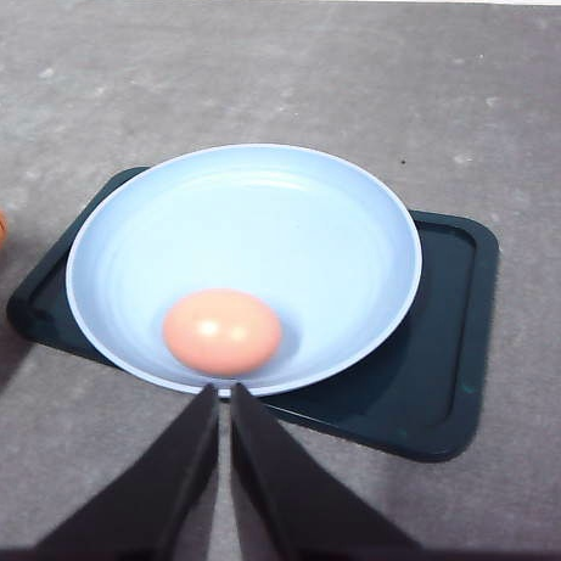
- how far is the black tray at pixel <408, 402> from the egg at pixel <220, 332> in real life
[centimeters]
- Just about 9.7cm.
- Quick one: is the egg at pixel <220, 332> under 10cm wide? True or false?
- True.
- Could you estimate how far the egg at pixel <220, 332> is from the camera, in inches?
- 10.0in, roughly.
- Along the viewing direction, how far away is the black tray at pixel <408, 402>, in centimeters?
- Approximately 26.5cm.
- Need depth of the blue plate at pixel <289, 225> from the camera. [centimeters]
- The depth is 35.2cm.
